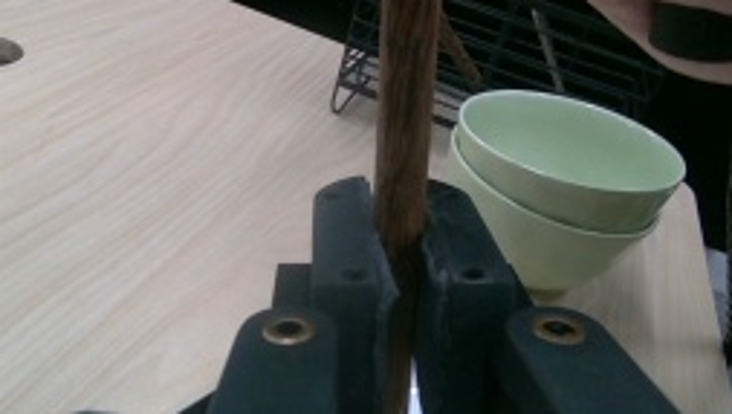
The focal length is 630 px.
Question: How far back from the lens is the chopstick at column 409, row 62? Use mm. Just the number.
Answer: 83

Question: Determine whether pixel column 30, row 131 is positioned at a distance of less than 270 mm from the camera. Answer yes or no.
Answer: no

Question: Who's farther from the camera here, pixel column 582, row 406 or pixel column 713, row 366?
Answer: pixel column 713, row 366

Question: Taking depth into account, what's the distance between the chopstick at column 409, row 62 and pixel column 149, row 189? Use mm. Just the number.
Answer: 297

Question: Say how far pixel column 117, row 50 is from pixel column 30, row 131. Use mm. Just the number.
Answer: 134

